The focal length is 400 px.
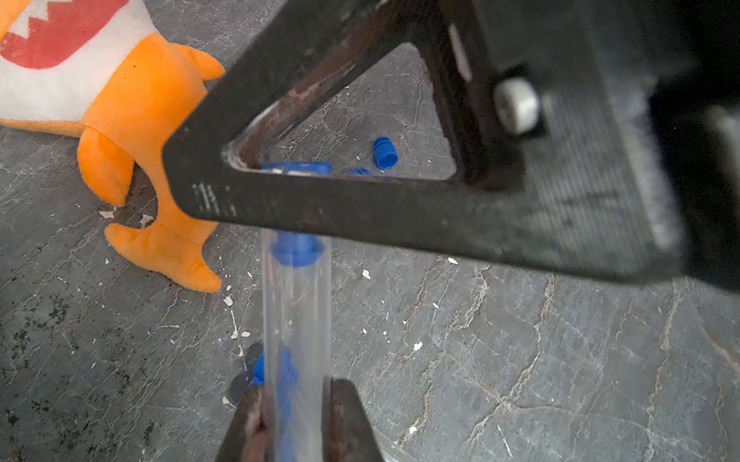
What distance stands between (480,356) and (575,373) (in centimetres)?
5.7

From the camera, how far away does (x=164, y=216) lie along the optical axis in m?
0.214

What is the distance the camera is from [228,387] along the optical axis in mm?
213

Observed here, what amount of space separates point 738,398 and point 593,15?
32.0cm

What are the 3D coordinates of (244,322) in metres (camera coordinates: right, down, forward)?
(-0.073, 0.048, 0.228)

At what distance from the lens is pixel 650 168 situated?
0.179 ft

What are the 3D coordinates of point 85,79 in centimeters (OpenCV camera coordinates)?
(-15.7, -7.8, 19.2)

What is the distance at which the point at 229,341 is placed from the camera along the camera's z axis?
22.1 centimetres

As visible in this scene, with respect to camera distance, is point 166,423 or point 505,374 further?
point 505,374

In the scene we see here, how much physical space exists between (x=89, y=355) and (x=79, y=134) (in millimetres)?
121

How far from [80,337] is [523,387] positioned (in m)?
0.247

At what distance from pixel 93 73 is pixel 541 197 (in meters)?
0.232

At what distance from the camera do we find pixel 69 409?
0.616 feet

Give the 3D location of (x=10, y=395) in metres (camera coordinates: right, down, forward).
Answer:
(-0.179, 0.078, 0.182)

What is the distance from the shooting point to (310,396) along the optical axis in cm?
9.2

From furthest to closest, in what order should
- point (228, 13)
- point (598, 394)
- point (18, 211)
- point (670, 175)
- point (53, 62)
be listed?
point (228, 13)
point (598, 394)
point (18, 211)
point (53, 62)
point (670, 175)

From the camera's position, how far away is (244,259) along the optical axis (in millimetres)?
243

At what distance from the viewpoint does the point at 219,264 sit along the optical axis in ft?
0.778

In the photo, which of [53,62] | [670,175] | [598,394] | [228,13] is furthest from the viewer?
[228,13]

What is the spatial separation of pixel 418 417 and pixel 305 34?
21.3 centimetres

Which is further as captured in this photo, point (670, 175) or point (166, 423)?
point (166, 423)

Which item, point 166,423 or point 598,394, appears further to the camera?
point 598,394

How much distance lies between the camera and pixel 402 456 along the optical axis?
0.735 feet
